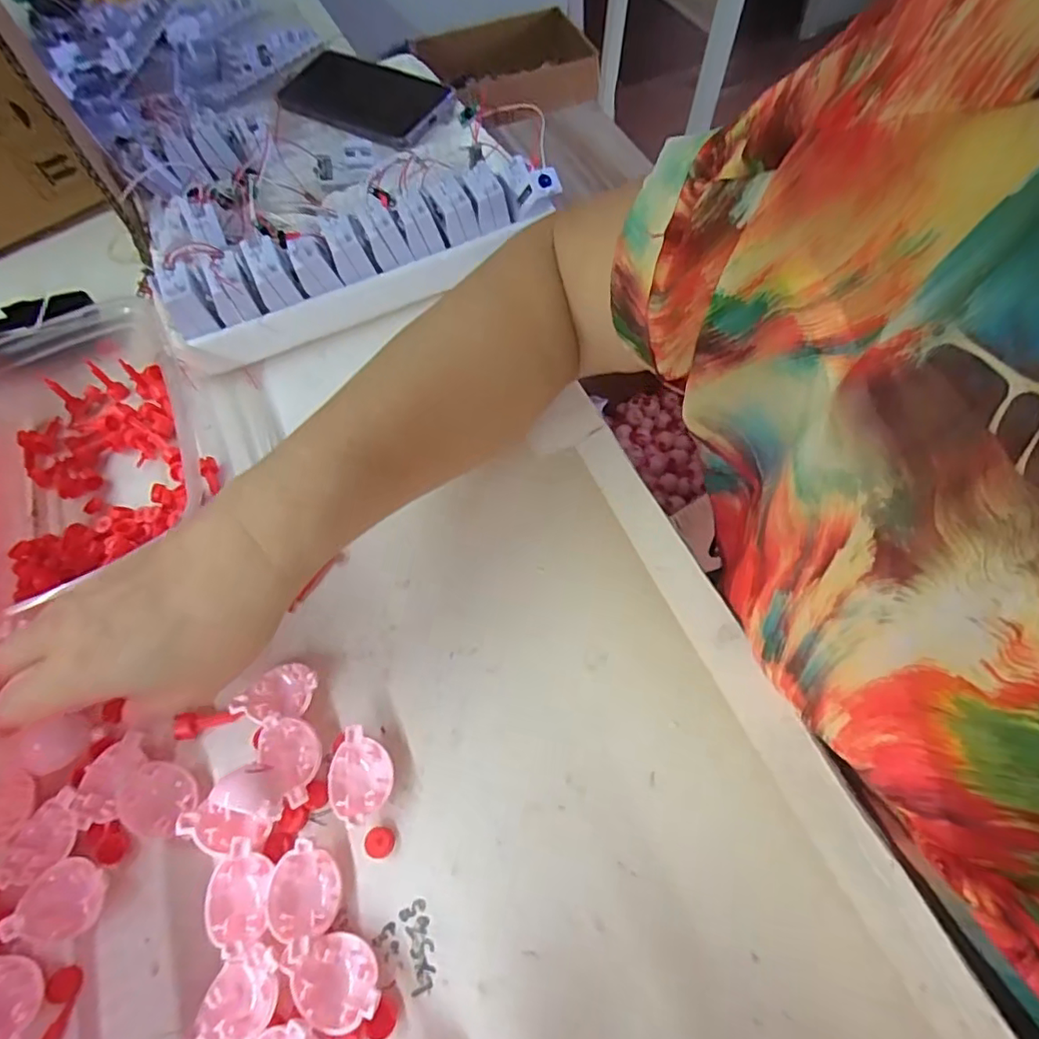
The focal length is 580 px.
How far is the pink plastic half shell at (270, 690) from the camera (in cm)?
28.5
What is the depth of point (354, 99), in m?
0.52
